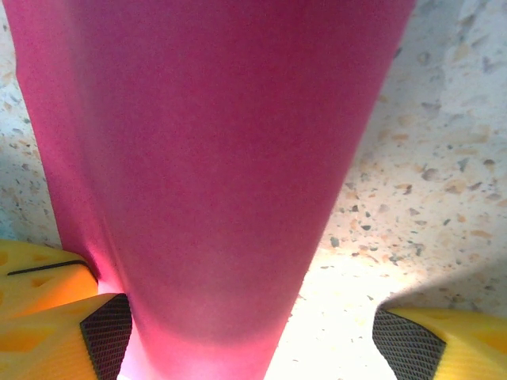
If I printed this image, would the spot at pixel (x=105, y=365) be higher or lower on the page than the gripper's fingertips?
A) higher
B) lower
B
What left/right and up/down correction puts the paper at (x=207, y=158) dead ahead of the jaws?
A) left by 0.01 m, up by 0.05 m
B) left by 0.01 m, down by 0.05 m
A
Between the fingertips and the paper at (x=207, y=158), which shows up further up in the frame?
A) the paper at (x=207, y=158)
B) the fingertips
A
